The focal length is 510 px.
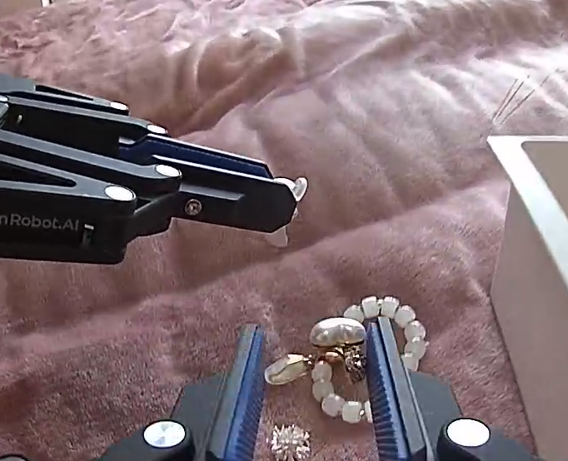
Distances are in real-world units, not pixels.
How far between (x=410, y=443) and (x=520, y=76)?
0.461 meters

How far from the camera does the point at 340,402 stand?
231 mm

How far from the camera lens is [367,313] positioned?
0.870ft

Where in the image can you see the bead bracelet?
(407, 321)

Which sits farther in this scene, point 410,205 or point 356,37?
point 356,37

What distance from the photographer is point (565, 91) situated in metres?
0.423

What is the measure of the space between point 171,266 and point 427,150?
7.88 inches

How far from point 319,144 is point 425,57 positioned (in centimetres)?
20.2

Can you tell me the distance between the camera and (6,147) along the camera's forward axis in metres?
0.126

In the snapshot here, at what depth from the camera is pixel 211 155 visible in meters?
0.187

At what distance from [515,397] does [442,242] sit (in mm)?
107

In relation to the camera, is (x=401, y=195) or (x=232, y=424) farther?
(x=401, y=195)

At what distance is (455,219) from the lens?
0.310 m

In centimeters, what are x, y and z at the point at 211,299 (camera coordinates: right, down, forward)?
(-4.0, 3.9, 28.3)

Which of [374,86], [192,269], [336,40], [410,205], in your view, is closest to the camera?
[192,269]

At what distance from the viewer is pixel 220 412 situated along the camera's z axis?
0.087 m

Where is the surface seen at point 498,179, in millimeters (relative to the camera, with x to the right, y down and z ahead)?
(154, -36, 346)

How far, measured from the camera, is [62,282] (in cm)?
28.9
